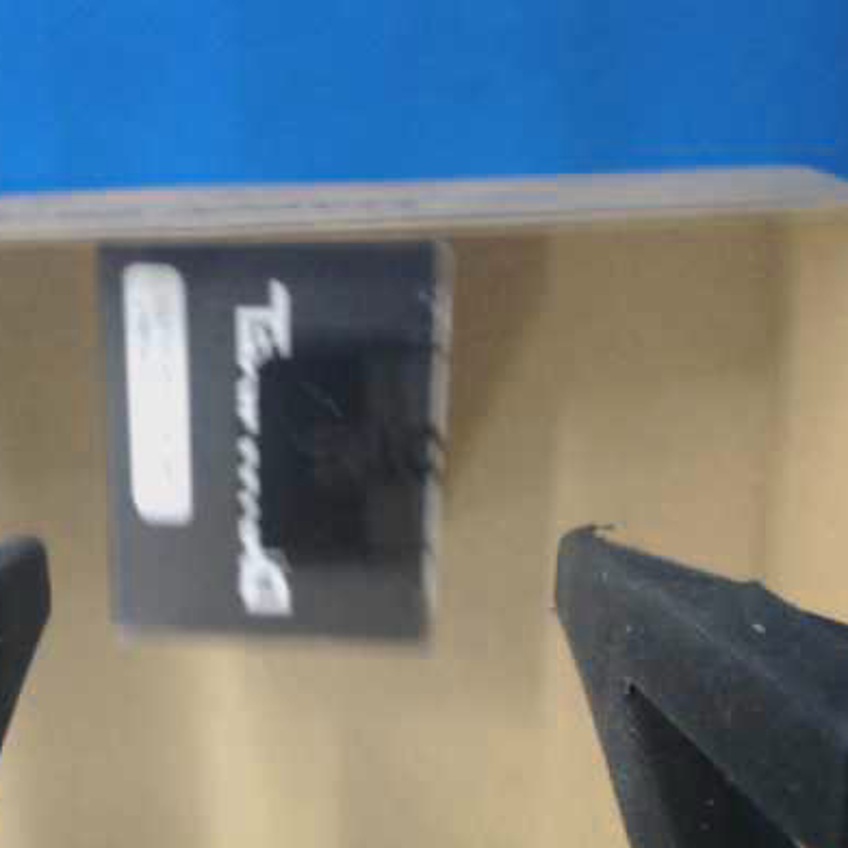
the small black cuboid box width estimate (cm): 4.6
